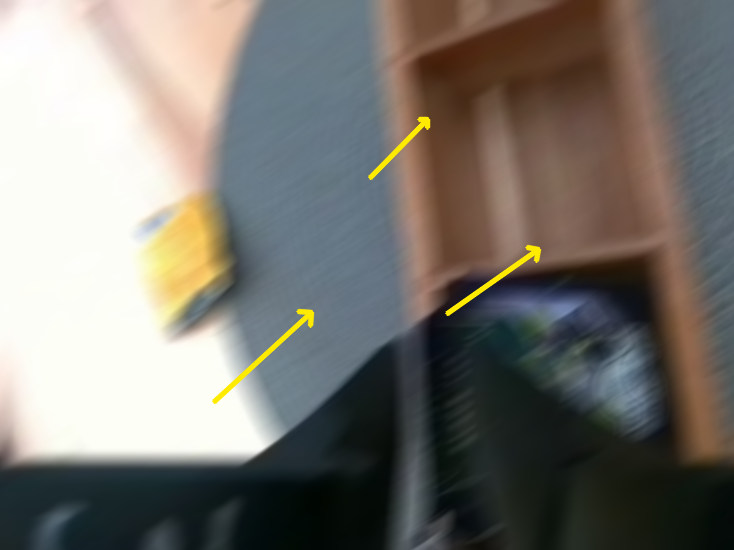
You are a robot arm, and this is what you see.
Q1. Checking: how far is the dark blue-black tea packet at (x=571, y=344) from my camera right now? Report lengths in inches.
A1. 5.4

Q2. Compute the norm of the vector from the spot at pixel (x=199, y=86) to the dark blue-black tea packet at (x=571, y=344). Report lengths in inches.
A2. 10.0

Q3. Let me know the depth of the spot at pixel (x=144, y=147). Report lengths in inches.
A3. 12.2

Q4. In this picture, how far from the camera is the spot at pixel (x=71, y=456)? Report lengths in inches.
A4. 12.8

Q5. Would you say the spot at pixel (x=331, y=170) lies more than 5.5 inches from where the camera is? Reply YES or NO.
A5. YES.

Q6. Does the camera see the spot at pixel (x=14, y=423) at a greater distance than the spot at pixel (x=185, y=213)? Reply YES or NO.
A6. YES.

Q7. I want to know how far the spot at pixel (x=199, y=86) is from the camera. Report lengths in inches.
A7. 11.4

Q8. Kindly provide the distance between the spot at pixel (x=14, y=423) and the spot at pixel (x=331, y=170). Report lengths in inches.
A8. 12.0

